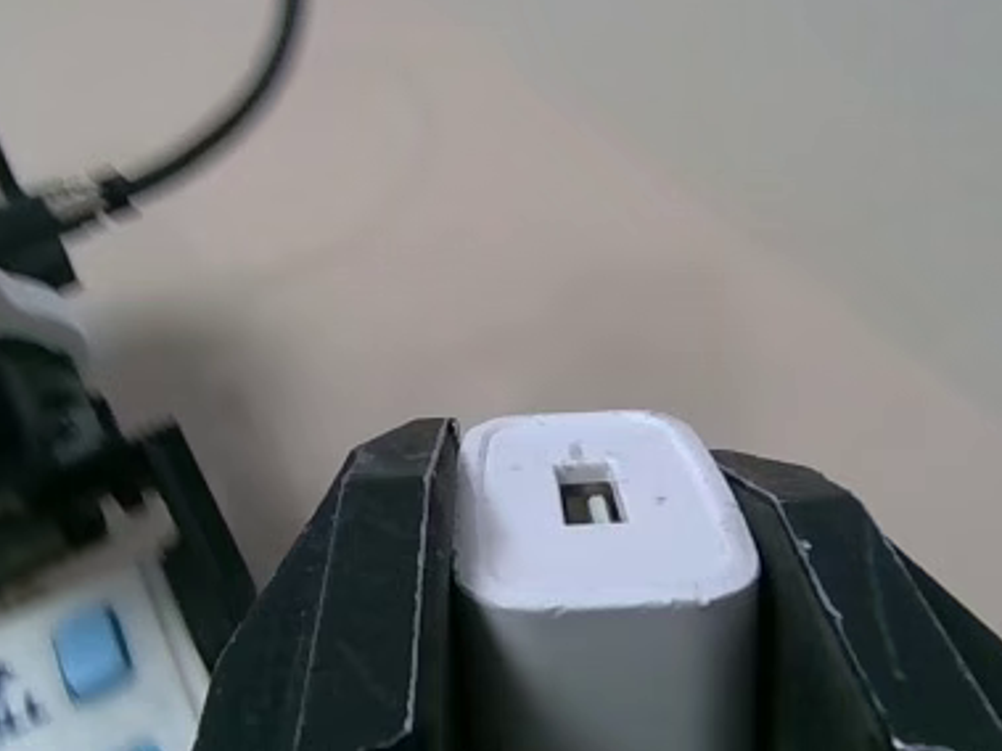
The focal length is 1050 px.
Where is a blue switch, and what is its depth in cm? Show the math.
Pixel: (93, 657)
Edge pixels: (58, 665), (126, 642)
Apparent span = sqrt((126 - 58)^2 + (665 - 642)^2) = 72 px
True span ≈ 1.4 cm
Distance = focal length * true span / apparent span = 1050 * 1.4 / 72 = 20.4 cm
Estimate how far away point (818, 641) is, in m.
0.066
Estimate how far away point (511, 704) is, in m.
0.072
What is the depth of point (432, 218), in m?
0.358
